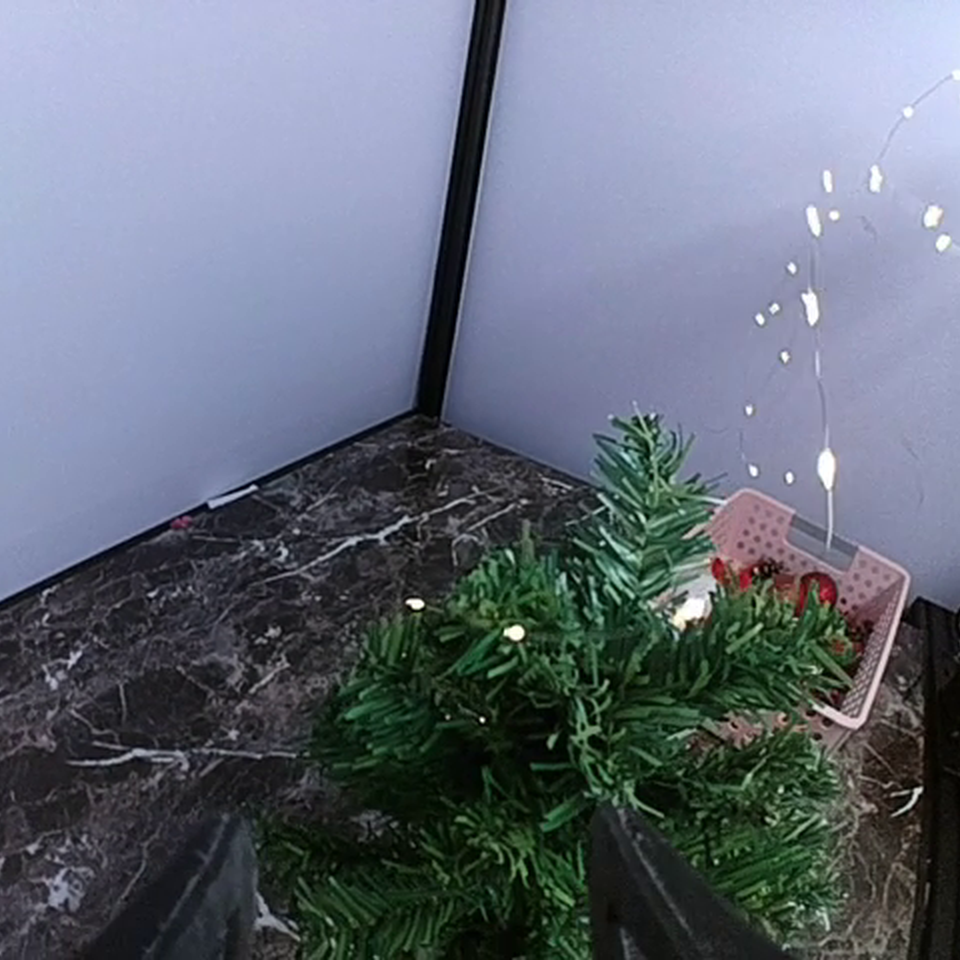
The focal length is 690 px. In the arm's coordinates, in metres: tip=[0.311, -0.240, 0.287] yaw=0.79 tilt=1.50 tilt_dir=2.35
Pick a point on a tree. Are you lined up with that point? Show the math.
Tree: pixel (585, 701)
Going straight down, the gripper lands: below the image
Offset right in the image ~ 0.049 m
Offset up in the image ~ 0.068 m
Image right, in the arm's axes = (cos(yaw), sin(yaw)) = (cos(0.79), sin(0.79)) = (0.704, 0.710)
Image up, in the arm's axes = (-sin(yaw), cos(yaw)) = (-0.710, 0.704)
Move = offset right * image right + offset up * image up = 0.049 * (0.704, 0.710) + 0.068 * (-0.710, 0.704) = (-0.014, 0.083) m
Goal = tip + move = (0.311, -0.240) + (-0.014, 0.083) = (0.297, -0.157) m
Length of the move = sqrt((-0.014)**2 + 0.083**2) = 0.084 m
Lined up (within 0.02 m)? 0.084 >= 0.02, so no
